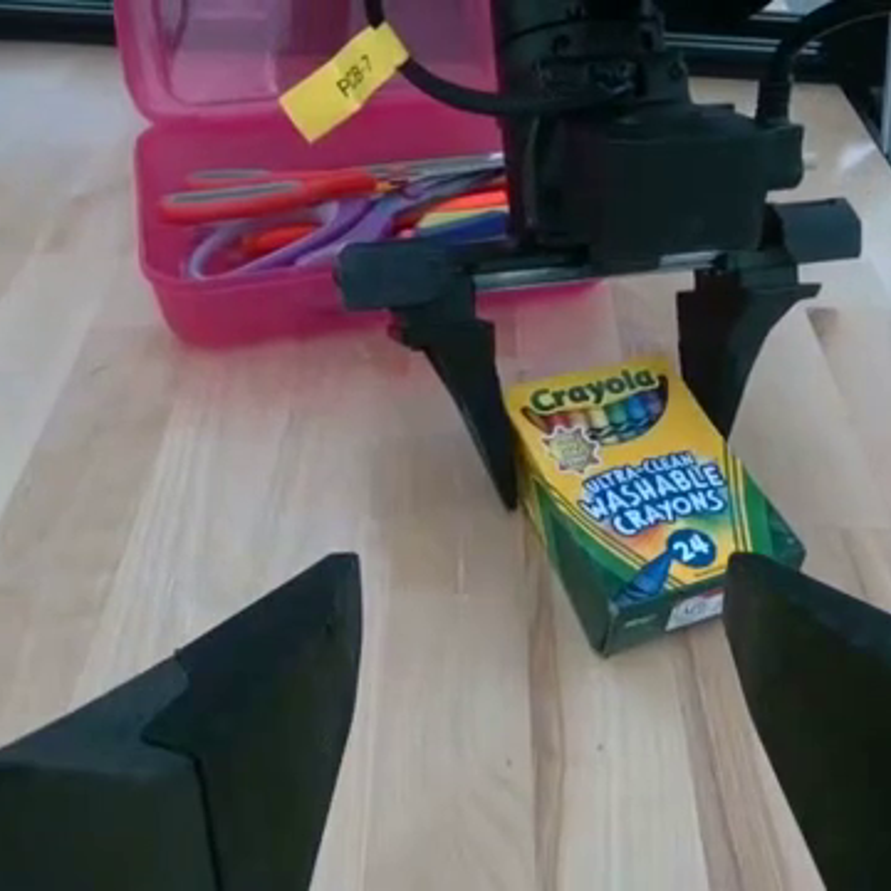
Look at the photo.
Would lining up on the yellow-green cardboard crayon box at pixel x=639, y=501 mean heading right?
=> yes
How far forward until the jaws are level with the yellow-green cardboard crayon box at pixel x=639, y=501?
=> 152 mm.
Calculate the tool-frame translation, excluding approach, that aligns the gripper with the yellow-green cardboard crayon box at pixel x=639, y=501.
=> Right by 44 mm, then down by 52 mm.
